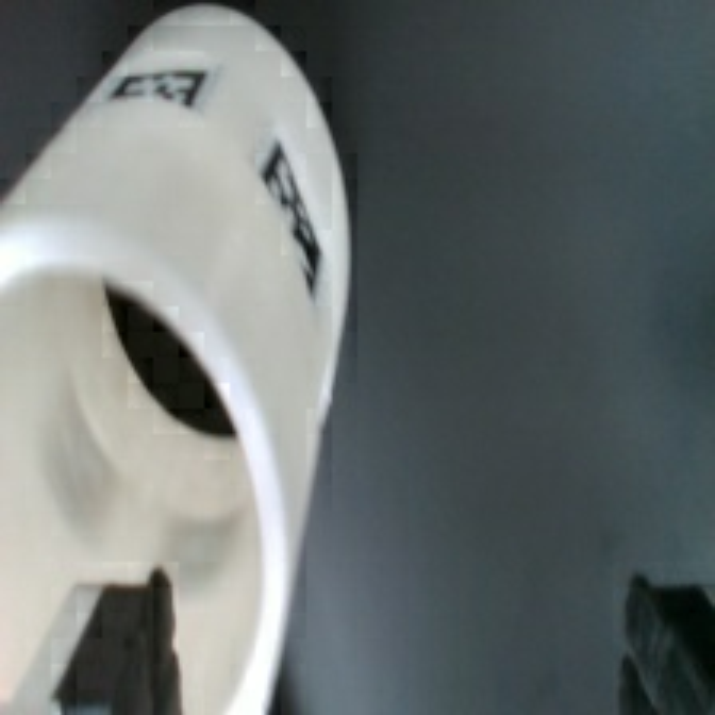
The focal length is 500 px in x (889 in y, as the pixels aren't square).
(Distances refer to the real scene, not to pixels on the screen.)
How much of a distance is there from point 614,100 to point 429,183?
64mm

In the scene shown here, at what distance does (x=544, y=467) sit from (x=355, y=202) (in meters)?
0.094

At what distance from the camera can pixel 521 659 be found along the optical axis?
214 millimetres

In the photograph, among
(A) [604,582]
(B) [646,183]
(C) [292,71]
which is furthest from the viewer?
(A) [604,582]

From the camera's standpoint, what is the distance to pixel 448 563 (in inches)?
8.00

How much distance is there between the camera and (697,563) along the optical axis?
209 millimetres

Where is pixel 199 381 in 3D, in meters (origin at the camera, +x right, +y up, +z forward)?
(-0.058, -0.006, 0.181)

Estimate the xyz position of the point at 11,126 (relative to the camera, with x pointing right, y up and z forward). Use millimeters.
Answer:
(-114, 41, 163)

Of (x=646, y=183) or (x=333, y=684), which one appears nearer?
(x=646, y=183)

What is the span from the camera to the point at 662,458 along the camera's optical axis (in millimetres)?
198

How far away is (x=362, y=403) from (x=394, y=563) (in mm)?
42

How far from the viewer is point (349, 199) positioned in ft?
0.566

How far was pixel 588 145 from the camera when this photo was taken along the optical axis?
173 mm

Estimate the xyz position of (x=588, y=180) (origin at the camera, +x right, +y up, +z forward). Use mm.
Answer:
(78, 33, 176)

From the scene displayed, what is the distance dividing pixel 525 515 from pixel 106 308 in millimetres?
160

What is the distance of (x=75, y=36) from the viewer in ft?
0.521

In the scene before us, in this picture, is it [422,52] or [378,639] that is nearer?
[422,52]

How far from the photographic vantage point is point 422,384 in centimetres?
18.7

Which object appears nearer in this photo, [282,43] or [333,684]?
[282,43]

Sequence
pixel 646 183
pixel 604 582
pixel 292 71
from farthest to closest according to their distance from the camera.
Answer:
pixel 604 582 > pixel 646 183 > pixel 292 71

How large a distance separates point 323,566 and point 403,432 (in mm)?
45

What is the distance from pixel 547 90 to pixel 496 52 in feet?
0.063

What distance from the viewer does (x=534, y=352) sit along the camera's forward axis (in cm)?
18.7
